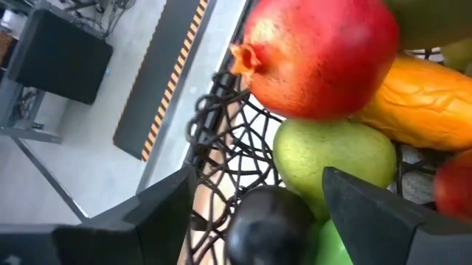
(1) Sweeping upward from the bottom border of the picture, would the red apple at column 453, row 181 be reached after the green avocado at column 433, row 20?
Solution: No.
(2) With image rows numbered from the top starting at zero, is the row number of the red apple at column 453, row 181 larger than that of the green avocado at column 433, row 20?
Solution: Yes.
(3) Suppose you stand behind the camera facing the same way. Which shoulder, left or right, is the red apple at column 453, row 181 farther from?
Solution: Left.
